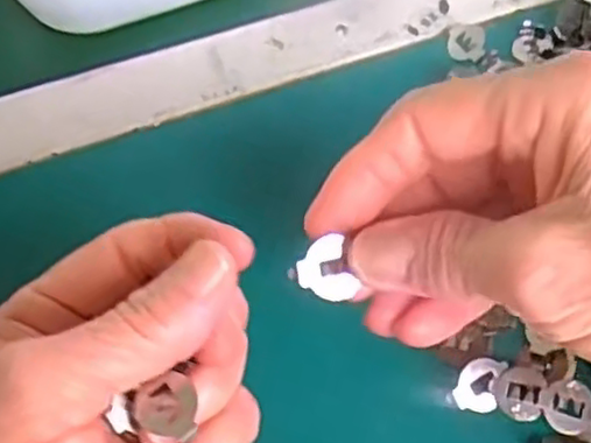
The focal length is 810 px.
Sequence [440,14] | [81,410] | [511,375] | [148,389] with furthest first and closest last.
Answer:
[440,14] → [511,375] → [148,389] → [81,410]

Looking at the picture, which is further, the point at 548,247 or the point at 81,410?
the point at 81,410

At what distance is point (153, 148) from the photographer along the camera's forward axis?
0.34 meters

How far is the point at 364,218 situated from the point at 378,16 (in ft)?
0.57

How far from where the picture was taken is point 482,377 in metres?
0.26

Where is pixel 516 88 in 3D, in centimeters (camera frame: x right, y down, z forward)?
(5.3, -3.2, 19.2)

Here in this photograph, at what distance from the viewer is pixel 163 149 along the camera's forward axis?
0.34m

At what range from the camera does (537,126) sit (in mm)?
190

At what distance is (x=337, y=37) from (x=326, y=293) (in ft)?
0.57

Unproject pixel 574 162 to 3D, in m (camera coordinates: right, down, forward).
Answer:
(0.063, -0.013, 0.182)

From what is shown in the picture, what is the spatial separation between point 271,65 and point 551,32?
0.12m

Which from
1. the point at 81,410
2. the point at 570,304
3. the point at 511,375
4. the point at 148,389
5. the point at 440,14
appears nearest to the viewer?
the point at 570,304

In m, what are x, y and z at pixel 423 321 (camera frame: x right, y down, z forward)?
(0.035, 0.028, 0.222)

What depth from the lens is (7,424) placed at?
0.623ft

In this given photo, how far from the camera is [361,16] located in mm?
369

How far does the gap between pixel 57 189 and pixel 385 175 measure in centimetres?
17.7

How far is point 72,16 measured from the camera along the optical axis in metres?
0.36

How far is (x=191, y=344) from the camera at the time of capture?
0.21 metres

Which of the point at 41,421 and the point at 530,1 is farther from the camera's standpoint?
the point at 530,1

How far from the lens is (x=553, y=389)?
259 mm

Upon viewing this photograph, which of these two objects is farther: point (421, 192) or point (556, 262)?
point (421, 192)

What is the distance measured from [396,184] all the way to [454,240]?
24 mm
